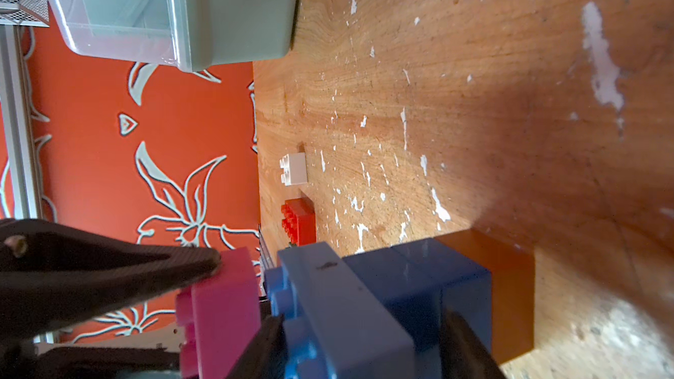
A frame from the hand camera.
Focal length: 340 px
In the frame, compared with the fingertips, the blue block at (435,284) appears higher.
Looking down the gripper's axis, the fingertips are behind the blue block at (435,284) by 1.0 centimeters.
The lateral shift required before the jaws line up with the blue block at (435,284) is 2.0 centimeters to the right.
